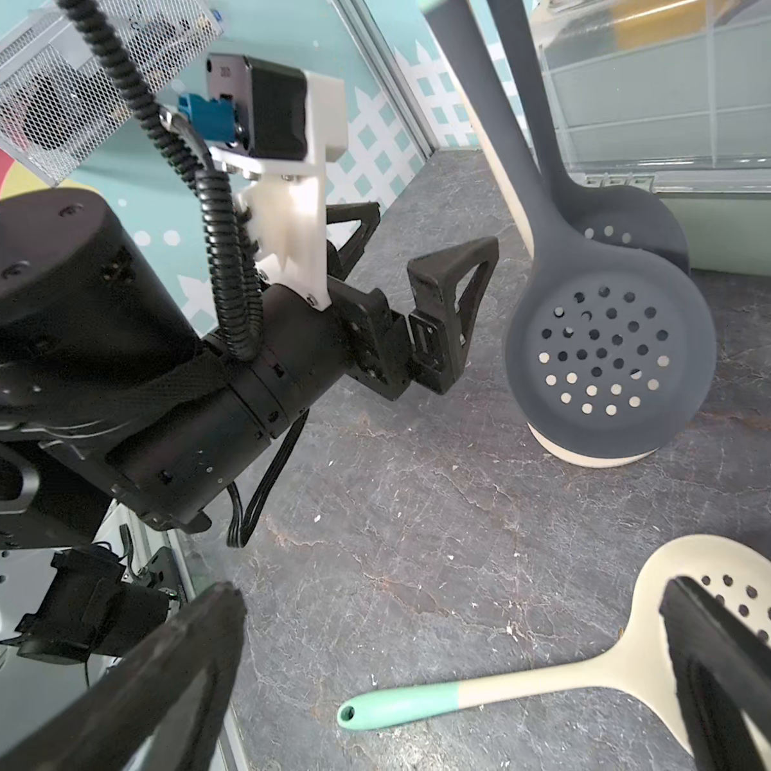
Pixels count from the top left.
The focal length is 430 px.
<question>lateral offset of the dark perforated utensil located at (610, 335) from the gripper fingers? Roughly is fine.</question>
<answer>From here, 8 cm to the right.</answer>
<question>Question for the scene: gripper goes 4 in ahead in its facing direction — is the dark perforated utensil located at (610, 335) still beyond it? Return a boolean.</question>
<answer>true</answer>
